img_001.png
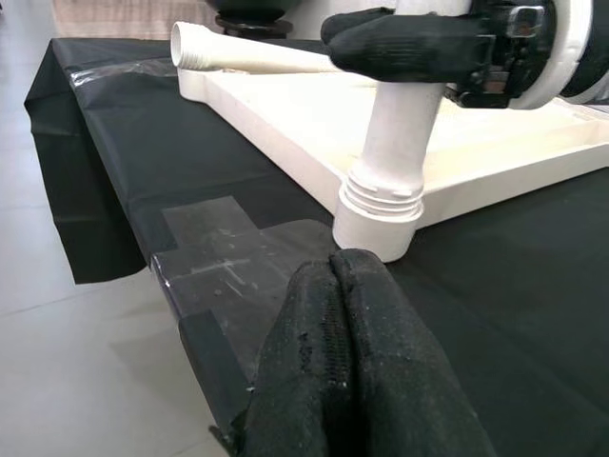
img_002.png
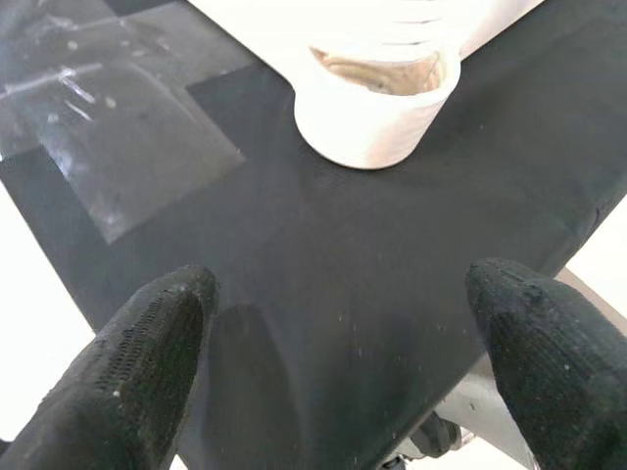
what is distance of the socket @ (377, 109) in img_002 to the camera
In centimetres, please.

around 14.9 centimeters

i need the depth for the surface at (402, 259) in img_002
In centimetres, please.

around 17.2 centimeters

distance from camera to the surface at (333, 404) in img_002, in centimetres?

around 13.6 centimeters

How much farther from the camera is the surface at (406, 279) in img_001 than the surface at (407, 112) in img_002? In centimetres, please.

8.5 centimeters

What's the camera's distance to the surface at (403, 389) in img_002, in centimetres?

around 14.3 centimeters

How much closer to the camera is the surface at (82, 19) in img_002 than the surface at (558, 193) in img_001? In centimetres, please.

12.4 centimeters

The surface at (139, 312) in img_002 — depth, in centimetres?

around 7.4 centimeters

